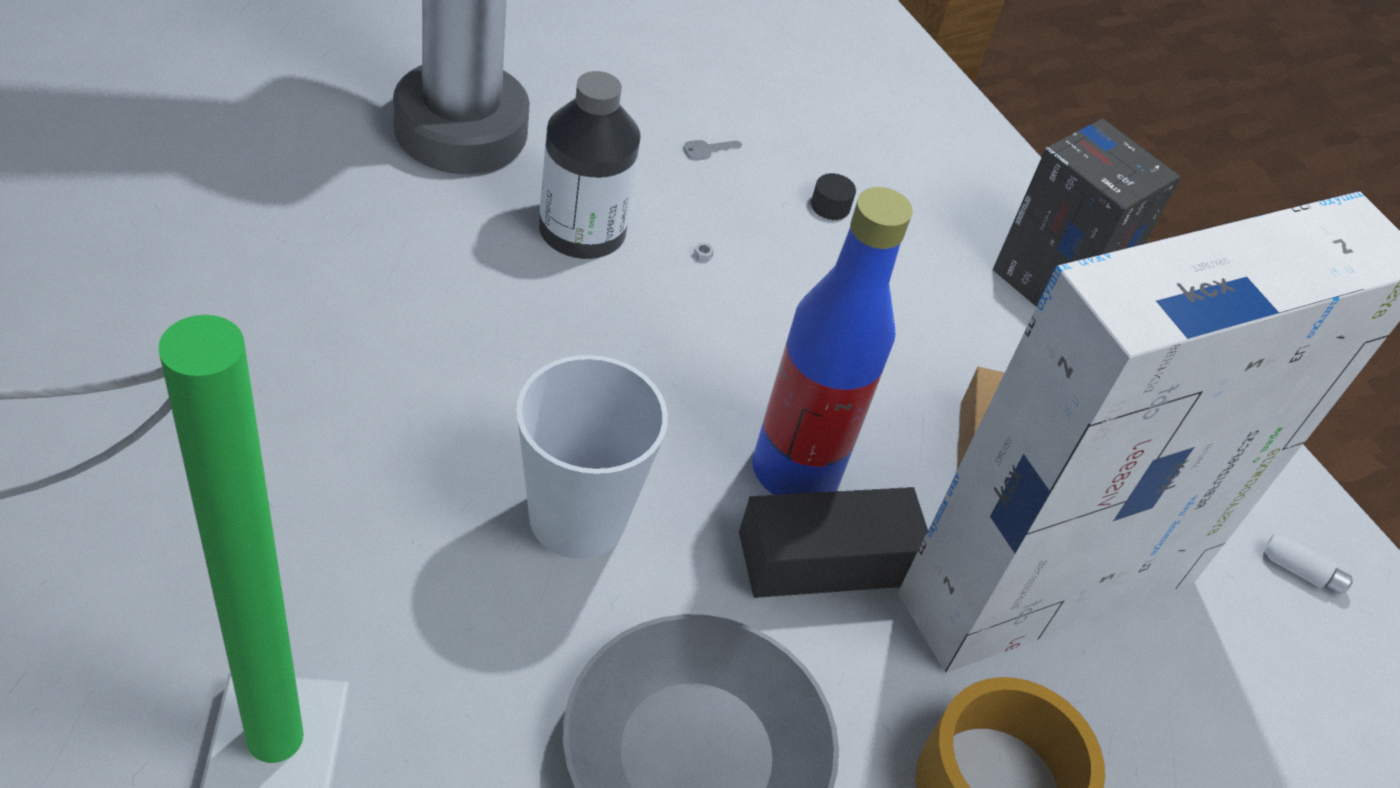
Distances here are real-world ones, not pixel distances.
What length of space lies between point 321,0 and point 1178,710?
2.794 feet

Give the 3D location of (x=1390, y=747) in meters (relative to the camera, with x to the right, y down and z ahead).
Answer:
(0.417, 0.214, 0.840)

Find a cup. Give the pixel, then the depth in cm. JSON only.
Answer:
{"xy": [592, 434], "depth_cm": 84.6}

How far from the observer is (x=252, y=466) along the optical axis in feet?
1.75

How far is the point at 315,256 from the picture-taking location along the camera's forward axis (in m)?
0.96

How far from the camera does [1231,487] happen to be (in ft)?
2.59

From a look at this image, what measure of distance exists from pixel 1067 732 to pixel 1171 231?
1.80 meters

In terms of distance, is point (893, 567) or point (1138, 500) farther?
point (893, 567)

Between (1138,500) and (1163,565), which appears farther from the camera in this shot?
(1163,565)

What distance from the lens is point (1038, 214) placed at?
99.9 cm

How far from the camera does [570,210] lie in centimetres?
96.9

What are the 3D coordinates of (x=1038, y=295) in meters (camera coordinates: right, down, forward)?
(0.252, -0.073, 1.033)

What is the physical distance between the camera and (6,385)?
0.86 metres

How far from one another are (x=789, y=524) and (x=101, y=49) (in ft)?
2.18

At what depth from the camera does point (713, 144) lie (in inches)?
43.37

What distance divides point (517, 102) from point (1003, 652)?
53.7 cm

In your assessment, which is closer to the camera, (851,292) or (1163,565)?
(851,292)

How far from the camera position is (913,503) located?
2.799ft
